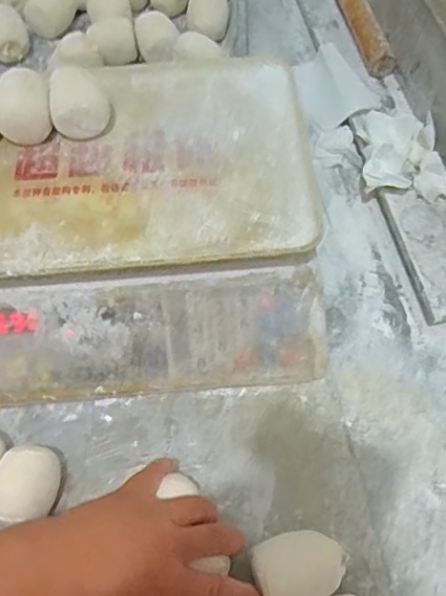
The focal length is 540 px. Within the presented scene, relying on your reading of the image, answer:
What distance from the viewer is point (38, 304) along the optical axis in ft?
1.481

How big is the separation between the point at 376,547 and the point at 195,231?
291mm

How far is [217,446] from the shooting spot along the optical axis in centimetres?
45.9

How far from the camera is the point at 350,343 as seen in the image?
1.652 ft

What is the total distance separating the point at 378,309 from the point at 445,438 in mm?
134

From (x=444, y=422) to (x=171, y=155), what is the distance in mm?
338

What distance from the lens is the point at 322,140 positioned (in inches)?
24.74

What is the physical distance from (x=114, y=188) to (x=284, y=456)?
10.69 inches

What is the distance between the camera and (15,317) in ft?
1.483

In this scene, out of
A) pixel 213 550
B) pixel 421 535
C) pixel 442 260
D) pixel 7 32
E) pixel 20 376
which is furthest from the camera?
pixel 7 32

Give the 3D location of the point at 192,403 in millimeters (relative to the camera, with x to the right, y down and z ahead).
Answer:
(-27, 93, 477)

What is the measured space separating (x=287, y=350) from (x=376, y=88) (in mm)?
387

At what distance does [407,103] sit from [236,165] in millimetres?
296

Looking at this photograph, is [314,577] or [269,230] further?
[269,230]

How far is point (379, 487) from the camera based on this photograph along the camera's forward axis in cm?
44.0

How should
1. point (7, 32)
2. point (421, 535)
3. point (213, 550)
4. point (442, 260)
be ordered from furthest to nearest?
1. point (7, 32)
2. point (442, 260)
3. point (421, 535)
4. point (213, 550)

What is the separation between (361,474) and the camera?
445 mm

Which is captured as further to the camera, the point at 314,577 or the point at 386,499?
the point at 386,499

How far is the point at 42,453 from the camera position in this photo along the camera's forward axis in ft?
1.398

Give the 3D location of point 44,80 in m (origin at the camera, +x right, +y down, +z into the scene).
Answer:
(-0.157, -0.190, 0.491)

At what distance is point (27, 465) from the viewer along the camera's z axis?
42.0 centimetres

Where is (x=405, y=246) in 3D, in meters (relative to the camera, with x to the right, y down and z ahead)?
(0.181, -0.051, 0.538)

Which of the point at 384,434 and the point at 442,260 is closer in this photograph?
the point at 384,434
